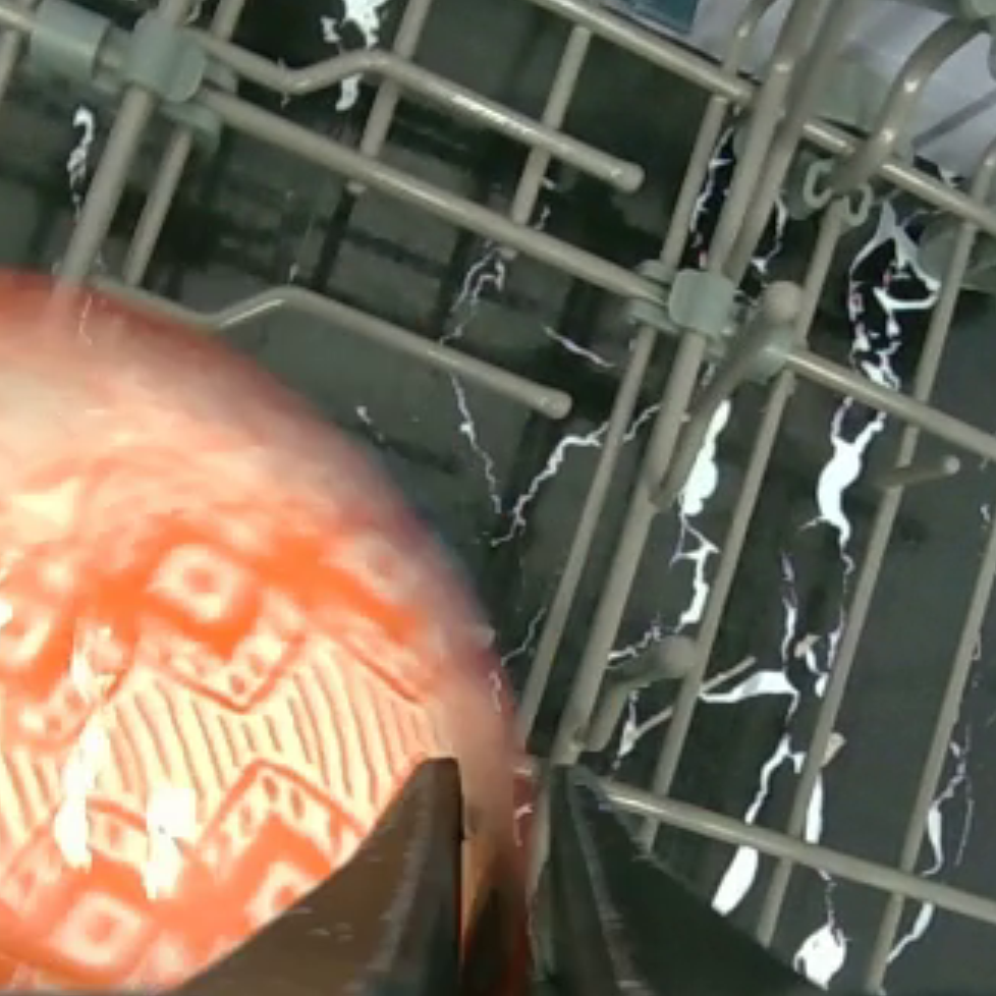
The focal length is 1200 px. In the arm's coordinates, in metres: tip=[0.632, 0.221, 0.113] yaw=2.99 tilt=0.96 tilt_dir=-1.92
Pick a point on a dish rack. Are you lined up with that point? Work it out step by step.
Dish rack: at (722, 328)
Going straight down, the gripper lands at: (380, 755)
Gap right in the picture ≈ 0.054 m
Gap up in the picture ≈ 0.077 m
Picture right, in the arm's axes = (cos(yaw), sin(yaw)) = (cos(2.99), sin(2.99)) = (-0.989, 0.151)
Picture up, in the arm's axes = (-sin(yaw), cos(yaw)) = (-0.151, -0.989)
Move = gap right × picture right + gap up × picture up = 0.054 × (-0.989, 0.151) + 0.077 × (-0.151, -0.989) = (-0.065, -0.068) m
New position = tip + move = (0.632, 0.221) + (-0.065, -0.068) = (0.567, 0.153) m
Length of the move = √((-0.065)² + (-0.068)²) = 0.094 m
Lined up (within 0.02 m)? 0.094 ≥ 0.02, so no
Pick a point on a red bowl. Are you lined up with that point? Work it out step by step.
Red bowl: at (16, 649)
Going straight down, the gripper lands at: (380, 755)
Gap right in the picture ≈ -0.059 m
Gap up in the picture ≈ 0.017 m
Picture right, in the arm's axes = (cos(yaw), sin(yaw)) = (cos(2.99), sin(2.99)) = (-0.989, 0.151)
Picture up, in the arm's axes = (-sin(yaw), cos(yaw)) = (-0.151, -0.989)
Move = gap right × picture right + gap up × picture up = -0.059 × (-0.989, 0.151) + 0.017 × (-0.151, -0.989) = (0.056, -0.026) m
New position = tip + move = (0.632, 0.221) + (0.056, -0.026) = (0.688, 0.195) m
Length of the move = √(0.056² + (-0.026)²) = 0.062 m
Lined up (within 0.02 m)? 0.062 ≥ 0.02, so no
